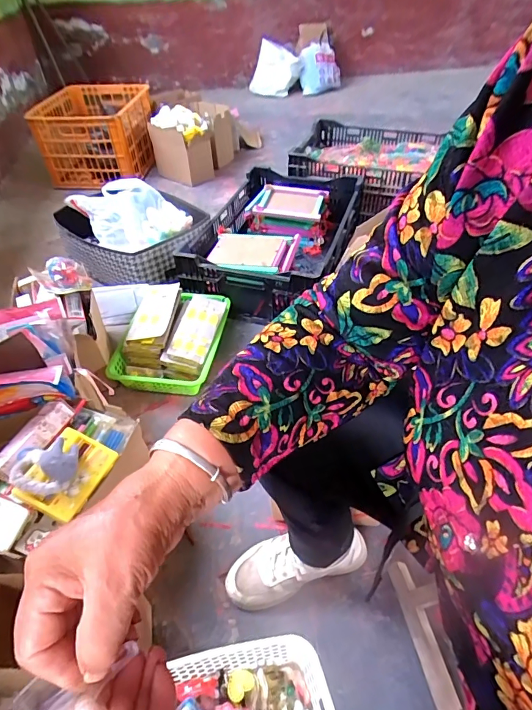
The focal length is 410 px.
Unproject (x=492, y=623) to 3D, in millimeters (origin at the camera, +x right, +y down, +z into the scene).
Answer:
(133, 157, 240)

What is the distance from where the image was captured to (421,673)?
1.982 ft

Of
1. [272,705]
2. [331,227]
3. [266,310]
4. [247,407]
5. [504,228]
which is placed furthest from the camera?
[331,227]

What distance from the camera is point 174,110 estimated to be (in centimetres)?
174.9

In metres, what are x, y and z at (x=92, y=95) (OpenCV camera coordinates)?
(-0.921, -1.371, 2.166)

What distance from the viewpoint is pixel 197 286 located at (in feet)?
3.81

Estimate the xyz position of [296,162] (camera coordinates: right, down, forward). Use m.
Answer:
(0.108, -0.676, 1.438)

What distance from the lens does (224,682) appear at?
50.7cm

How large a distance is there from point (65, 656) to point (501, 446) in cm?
25.6

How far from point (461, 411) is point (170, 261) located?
1060 mm

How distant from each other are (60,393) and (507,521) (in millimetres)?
680

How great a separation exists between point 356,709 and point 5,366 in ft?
2.35

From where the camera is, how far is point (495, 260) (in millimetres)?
214

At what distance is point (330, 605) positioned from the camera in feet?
2.21

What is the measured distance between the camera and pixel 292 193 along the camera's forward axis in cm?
138.9

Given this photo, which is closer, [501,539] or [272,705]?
[501,539]

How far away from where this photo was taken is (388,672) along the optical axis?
609 millimetres

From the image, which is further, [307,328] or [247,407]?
[307,328]

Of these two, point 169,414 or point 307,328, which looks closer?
point 307,328

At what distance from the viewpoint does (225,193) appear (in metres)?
1.80

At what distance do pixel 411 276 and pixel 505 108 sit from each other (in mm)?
99

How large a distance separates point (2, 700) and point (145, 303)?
76.7 cm

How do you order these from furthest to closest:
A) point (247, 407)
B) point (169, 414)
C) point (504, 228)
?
1. point (169, 414)
2. point (247, 407)
3. point (504, 228)
